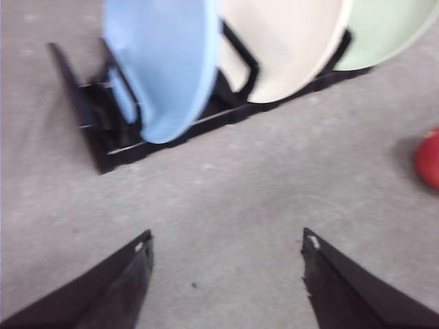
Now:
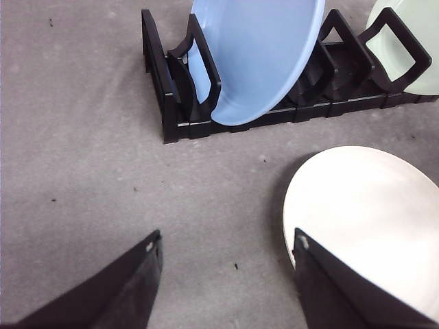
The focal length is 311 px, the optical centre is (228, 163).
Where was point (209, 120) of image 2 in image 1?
[140, 141]
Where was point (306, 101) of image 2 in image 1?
[241, 101]
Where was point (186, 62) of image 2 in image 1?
[108, 86]
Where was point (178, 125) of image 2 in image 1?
[108, 153]
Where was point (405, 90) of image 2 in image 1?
[334, 68]
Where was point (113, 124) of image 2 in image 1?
[42, 167]
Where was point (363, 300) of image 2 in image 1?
on the gripper
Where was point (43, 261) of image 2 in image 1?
out of view
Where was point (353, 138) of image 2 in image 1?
[294, 127]
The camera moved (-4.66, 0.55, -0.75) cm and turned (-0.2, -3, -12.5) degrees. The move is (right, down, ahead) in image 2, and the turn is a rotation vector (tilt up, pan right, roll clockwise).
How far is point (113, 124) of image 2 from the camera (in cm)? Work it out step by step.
Match in image 1: (42, 167)
Lens distortion: small
Corrected for the turn = (42, 167) rotated by (0.2, 3, 12.5) degrees = (67, 128)
Disparity in x = 67 - 113 = -46 px
Pixels from centre = 67 - 228 = -161 px
Depth = (focal length * move right - pixels from centre * move ahead) / disparity = (311 * (-4.66) - (-161) * (-0.75)) / (-46) = (-1449.26 - 120.75) / (-46) = -1570.01 / (-46) = 34.1 cm
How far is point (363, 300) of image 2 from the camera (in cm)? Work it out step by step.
Match in image 1: it moves with the camera, so can't triangulate
Depth by eye ~ 7.8 cm
